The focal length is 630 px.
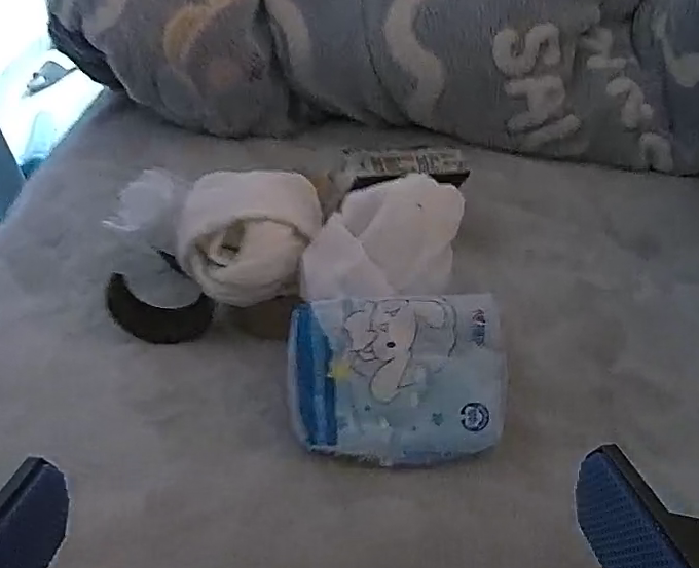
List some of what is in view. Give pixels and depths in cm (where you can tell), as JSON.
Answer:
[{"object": "rolled white sock", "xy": [244, 239], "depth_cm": 25.2}, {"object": "bunched blue quilt", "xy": [632, 34], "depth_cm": 40.1}, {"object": "small wrapper", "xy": [406, 167]}, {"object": "blue tissue pack", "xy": [398, 380], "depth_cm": 22.1}]

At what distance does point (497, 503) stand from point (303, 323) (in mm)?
94

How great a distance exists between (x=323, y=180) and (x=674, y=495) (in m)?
0.27

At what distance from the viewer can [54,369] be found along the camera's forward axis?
0.865 feet

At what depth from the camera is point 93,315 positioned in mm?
291

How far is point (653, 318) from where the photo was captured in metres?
0.28

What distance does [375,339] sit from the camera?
22.2 cm

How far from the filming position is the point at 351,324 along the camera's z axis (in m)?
0.22

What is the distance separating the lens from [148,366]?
264mm

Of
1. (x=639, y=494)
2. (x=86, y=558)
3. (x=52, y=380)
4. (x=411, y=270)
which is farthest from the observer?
(x=52, y=380)

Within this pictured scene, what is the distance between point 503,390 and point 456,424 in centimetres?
2.0

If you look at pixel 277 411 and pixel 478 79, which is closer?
pixel 277 411

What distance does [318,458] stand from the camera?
226 mm

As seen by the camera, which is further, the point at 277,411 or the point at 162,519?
the point at 277,411

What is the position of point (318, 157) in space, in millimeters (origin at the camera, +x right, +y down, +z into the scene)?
(-20, -84, 413)

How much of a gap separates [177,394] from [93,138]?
0.937ft

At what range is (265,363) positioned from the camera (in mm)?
265

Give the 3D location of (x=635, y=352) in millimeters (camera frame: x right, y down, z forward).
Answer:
(127, 31, 260)
